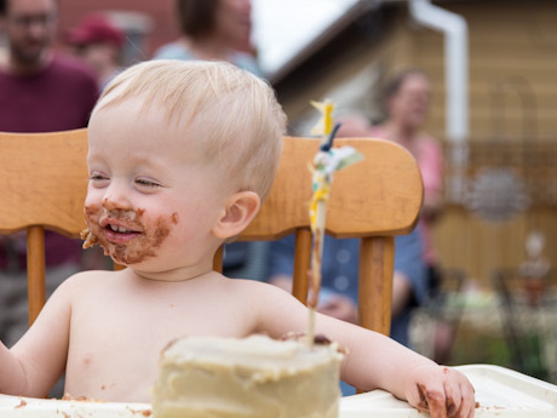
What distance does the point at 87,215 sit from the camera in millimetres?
1345

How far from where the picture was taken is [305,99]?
18305 mm

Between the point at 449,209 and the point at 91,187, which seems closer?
the point at 91,187

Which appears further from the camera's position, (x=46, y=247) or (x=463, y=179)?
(x=463, y=179)

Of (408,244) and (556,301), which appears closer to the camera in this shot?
(408,244)

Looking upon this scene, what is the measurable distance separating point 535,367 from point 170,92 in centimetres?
532

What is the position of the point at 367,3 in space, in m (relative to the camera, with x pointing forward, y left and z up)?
(11.51, -1.05, 2.44)

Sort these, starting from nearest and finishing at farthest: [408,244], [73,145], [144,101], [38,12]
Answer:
[144,101] < [73,145] < [408,244] < [38,12]

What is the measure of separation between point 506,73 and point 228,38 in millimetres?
9504

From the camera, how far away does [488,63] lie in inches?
463

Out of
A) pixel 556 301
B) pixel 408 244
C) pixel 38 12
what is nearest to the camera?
pixel 408 244

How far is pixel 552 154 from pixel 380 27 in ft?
8.62

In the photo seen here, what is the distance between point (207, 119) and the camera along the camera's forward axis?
4.51ft

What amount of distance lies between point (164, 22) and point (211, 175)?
792 inches

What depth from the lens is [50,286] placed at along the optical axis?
3017 mm

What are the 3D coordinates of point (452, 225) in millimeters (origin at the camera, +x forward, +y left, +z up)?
(10968, -1942, -192)

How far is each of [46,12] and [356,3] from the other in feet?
28.8

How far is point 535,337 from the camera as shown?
21.1 ft

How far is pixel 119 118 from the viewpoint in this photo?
134cm

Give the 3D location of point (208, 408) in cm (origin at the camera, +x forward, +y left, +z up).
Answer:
(87, 6, -18)

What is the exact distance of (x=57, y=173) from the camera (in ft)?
5.38

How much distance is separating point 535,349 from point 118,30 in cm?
339

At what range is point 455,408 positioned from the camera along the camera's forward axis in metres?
1.17
